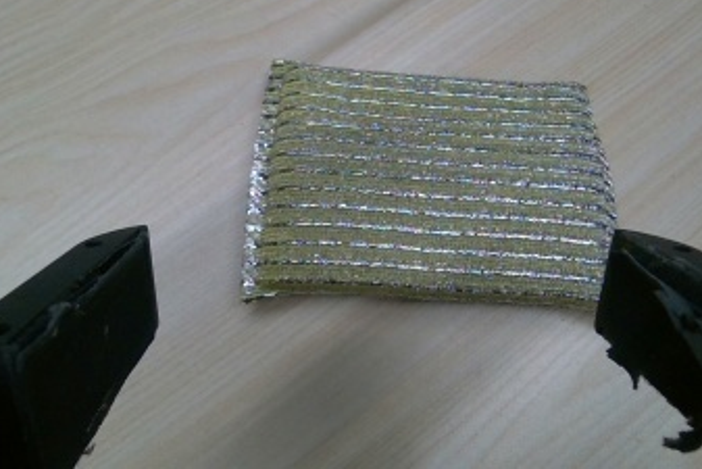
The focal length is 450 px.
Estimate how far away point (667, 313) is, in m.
0.07
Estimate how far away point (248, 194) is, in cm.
16.0
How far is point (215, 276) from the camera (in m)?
0.16
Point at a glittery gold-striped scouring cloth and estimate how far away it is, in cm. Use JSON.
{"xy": [432, 196], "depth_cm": 15.4}
